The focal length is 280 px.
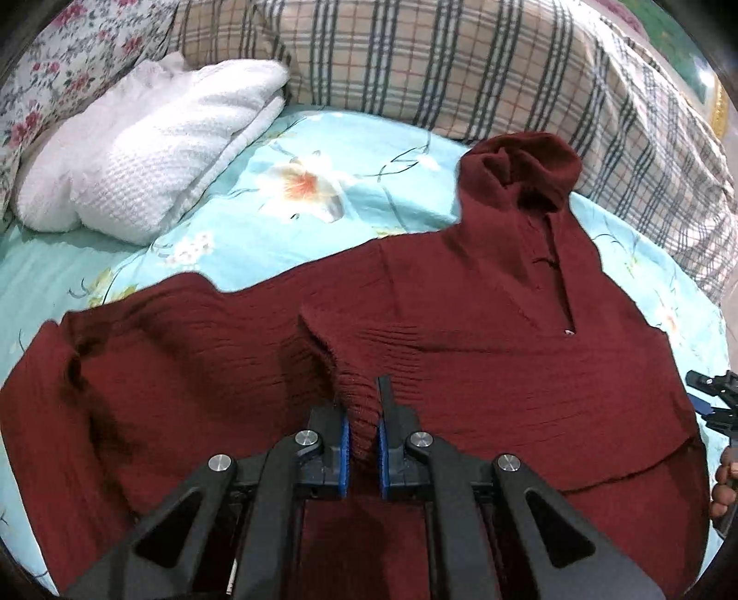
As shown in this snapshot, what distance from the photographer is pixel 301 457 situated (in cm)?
7.3

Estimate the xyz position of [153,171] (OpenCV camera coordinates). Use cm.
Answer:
(-17.9, -11.7, 17.3)

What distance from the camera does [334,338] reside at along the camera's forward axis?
0.14 metres

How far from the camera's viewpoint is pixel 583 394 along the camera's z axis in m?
0.15

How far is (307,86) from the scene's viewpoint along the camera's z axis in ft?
1.03

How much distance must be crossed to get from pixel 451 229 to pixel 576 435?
7.63 inches

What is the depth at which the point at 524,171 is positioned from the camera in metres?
0.29

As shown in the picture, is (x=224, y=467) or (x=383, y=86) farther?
(x=383, y=86)

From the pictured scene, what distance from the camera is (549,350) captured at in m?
0.17

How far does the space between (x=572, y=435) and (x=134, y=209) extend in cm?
36.5

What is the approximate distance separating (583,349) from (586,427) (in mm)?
67

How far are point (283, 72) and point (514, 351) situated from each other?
1.419ft

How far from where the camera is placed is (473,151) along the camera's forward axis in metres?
0.30

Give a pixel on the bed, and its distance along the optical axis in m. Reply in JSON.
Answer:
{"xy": [277, 240], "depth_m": 0.212}

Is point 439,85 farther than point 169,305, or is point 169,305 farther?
point 439,85

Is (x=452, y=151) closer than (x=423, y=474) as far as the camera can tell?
No

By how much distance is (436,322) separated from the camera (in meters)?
0.17

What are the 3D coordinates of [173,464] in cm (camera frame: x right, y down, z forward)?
(-9.0, 7.4, 9.8)
